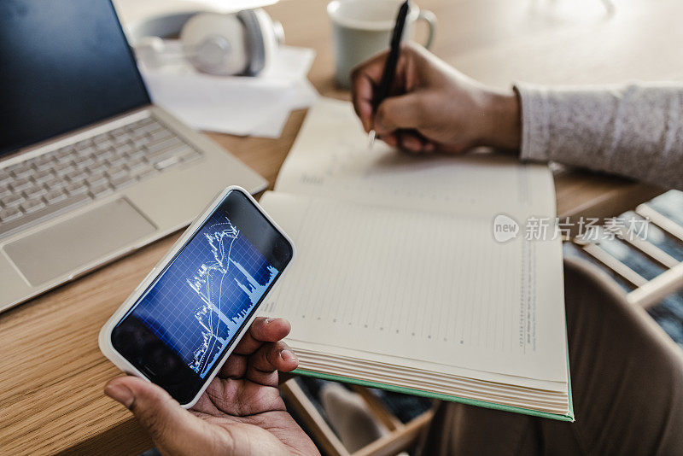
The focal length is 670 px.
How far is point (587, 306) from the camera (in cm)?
64.6
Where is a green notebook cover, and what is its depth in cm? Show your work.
Pixel: (446, 395)
Opposite edges: (292, 372), (571, 408)
Apparent size = √((571 - 292)² + (408 - 372)²) = 281 px
Real size ≈ 19.5 cm
Depth = focal length · real size / apparent size = 670 · 19.5 / 281 = 46.5 cm
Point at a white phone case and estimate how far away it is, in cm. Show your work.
Pixel: (154, 274)
Opposite edges: (119, 366), (257, 202)
Apparent size = √((257 - 119)² + (366 - 202)²) = 214 px
Real size ≈ 12.9 cm
Depth = focal length · real size / apparent size = 670 · 12.9 / 214 = 40.4 cm
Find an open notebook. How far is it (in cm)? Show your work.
Pixel: (419, 271)
Opposite edges: (283, 166), (573, 414)
Apparent size = √((573 - 283)² + (414 - 166)²) = 382 px
Real size ≈ 30.1 cm
Depth = focal length · real size / apparent size = 670 · 30.1 / 382 = 52.8 cm
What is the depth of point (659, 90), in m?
0.637
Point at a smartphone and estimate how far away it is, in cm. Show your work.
Pixel: (200, 298)
Opposite edges: (140, 375), (265, 213)
Apparent size = √((265 - 140)² + (375 - 213)²) = 205 px
Real size ≈ 13.6 cm
Depth = focal length · real size / apparent size = 670 · 13.6 / 205 = 44.4 cm
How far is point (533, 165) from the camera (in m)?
0.651
